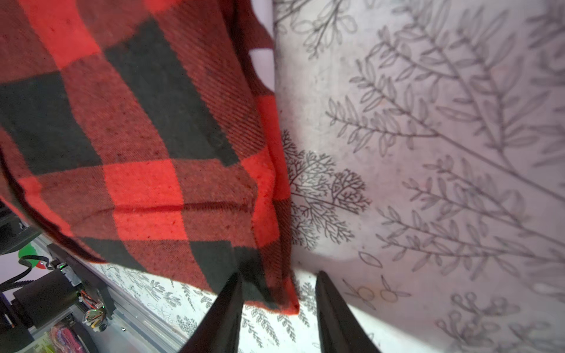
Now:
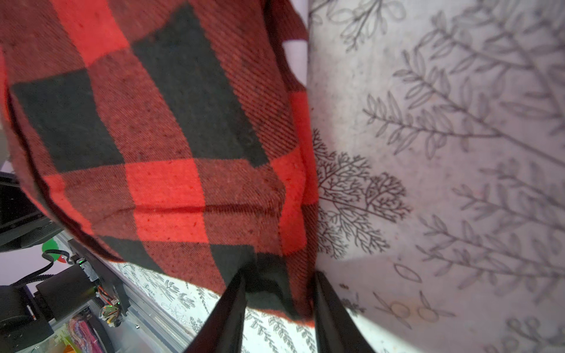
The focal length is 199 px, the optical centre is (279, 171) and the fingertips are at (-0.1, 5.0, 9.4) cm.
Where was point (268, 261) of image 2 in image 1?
[245, 254]
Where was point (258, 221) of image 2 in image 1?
[234, 217]
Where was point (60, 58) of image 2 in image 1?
[32, 61]
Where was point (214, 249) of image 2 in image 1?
[194, 245]
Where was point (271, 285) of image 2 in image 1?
[249, 277]
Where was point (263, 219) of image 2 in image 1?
[237, 215]
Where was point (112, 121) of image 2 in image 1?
[88, 123]
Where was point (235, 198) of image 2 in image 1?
[212, 196]
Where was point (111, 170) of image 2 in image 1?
[89, 172]
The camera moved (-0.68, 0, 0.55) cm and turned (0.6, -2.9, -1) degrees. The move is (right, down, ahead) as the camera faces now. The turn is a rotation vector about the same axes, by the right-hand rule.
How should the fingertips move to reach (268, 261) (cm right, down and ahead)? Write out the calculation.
Match in image 1: (245, 254)
Lens distortion: small
With the camera's turn undone = (245, 254) rotated by (-0.6, 2.9, 1) degrees = (254, 255)
Parallax in x = 254 − 268 = -14 px
Pixels from centre = 254 − 279 = -25 px
Depth = (focal length × move right − pixels from centre × move ahead) / parallax = (199 × (-0.68) − (-25) × 0.55) / (-14) = (-135.32 − (-13.75)) / (-14) = -121.57 / (-14) = 8.7 cm
Right of the camera ≈ -0.4 cm
Down from the camera ≈ 3.7 cm
Offset = (right, down, depth) − fingertips = (-0.4, 3.7, 8.7) − (-0.1, 5.0, 9.4) = (-0.3, -1.3, -0.7) cm
Between the fingers? maybe
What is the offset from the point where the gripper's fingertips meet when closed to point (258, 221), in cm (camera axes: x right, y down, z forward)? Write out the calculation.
Match in image 1: (234, 217)
Lens distortion: small
With the camera's turn undone = (234, 217) rotated by (-0.6, 2.9, 1) degrees = (244, 218)
Parallax in x = 244 − 258 = -14 px
Pixels from centre = 244 − 279 = -35 px
Depth = (focal length × move right − pixels from centre × move ahead) / parallax = (199 × (-0.68) − (-35) × 0.55) / (-14) = (-135.32 − (-19.25)) / (-14) = -116.07 / (-14) = 8.3 cm
Right of the camera ≈ -0.8 cm
Down from the camera ≈ 1.9 cm
Offset = (right, down, depth) − fingertips = (-0.8, 1.9, 8.3) − (-0.1, 5.0, 9.4) = (-0.7, -3.1, -1.1) cm
Between the fingers? no
